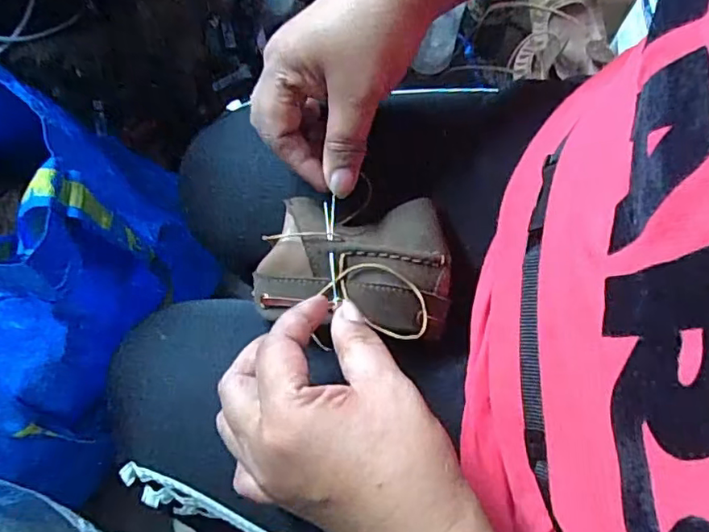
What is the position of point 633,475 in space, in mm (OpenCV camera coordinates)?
(77, 58, 157)

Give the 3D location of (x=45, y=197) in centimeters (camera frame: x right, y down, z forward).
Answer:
(-19.1, -4.3, 34.9)

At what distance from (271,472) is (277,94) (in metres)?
0.186

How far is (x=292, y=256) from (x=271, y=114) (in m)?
0.077

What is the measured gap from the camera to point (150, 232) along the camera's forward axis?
1.664 feet

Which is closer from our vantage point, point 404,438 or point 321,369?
point 404,438

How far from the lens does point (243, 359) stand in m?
0.264

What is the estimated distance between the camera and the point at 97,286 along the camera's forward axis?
408 millimetres

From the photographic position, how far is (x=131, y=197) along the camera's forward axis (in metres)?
0.560

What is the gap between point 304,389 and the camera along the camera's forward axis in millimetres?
230

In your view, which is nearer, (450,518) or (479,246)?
(450,518)

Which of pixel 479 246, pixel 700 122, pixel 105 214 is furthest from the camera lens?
pixel 105 214

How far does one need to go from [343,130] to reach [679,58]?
173 millimetres

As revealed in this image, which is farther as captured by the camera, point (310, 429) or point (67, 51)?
point (67, 51)

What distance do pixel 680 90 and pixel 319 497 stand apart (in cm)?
18.4

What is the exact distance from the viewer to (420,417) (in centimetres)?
22.9

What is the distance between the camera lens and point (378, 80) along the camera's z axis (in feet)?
0.943

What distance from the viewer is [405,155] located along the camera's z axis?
358 mm

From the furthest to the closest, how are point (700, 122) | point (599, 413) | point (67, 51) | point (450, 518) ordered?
point (67, 51) → point (450, 518) → point (599, 413) → point (700, 122)

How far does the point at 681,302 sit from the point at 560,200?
0.079 metres

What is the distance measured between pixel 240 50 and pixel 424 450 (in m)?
0.694

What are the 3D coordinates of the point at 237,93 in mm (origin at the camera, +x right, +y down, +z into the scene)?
(-166, -244, 802)

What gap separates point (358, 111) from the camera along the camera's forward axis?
0.294 metres
